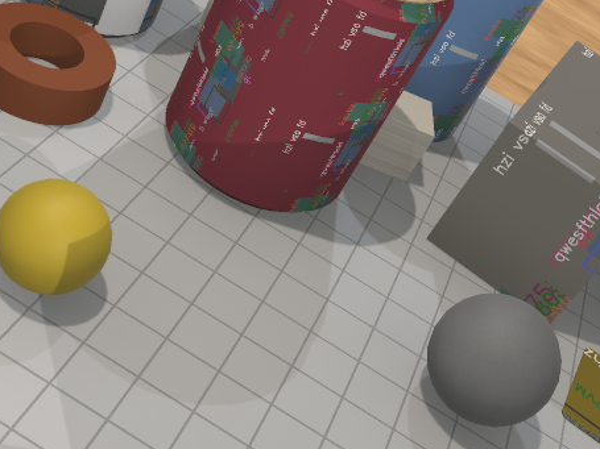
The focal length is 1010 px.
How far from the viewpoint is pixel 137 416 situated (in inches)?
13.05

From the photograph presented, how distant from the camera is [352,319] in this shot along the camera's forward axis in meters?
0.411

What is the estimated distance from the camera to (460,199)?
1.497 feet

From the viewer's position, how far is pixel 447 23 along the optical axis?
0.482 meters

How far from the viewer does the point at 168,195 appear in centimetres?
41.7

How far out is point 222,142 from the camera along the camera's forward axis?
41.4cm

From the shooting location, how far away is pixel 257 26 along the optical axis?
0.384 m

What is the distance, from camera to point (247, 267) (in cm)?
40.6

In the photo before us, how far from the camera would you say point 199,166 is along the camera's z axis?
425 mm
